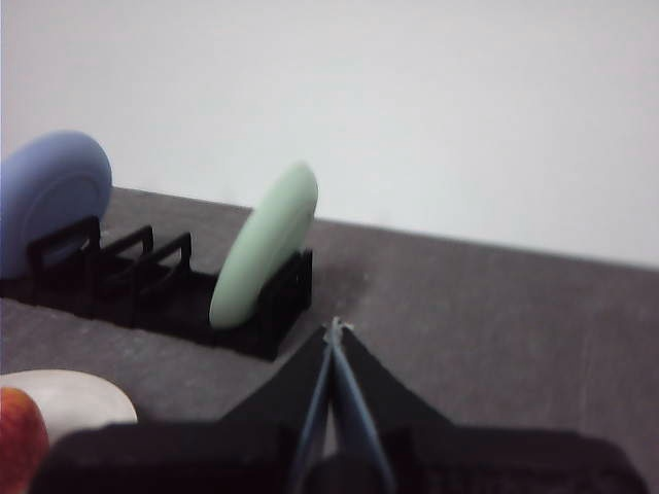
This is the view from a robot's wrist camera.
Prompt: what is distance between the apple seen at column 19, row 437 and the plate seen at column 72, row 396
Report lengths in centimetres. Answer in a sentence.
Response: It comes to 9.2 centimeters.

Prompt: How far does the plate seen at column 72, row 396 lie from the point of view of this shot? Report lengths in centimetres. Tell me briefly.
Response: Depth: 40.1 centimeters.

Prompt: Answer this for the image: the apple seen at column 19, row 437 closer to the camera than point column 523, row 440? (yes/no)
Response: No.

